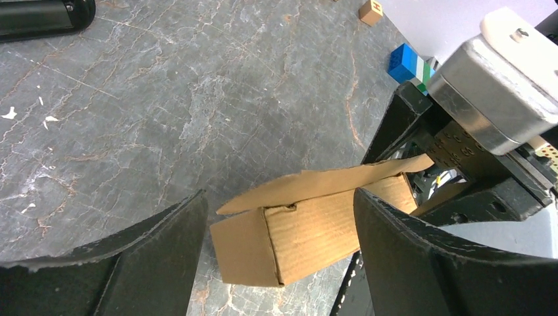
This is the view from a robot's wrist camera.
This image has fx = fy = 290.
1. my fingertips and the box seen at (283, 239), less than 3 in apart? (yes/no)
Yes.
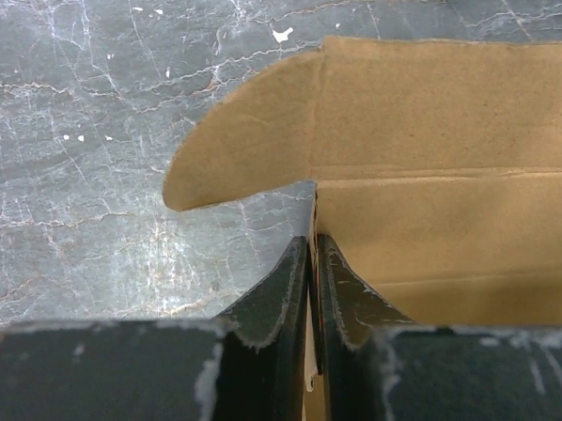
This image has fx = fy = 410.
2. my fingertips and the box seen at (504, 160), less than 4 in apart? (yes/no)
Yes.
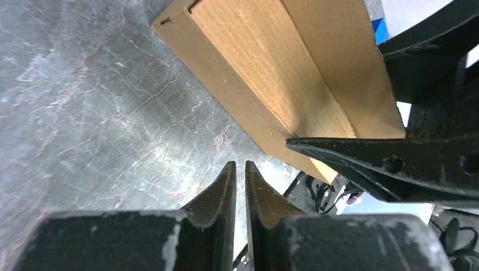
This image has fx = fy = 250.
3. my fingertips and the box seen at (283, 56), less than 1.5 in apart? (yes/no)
No.
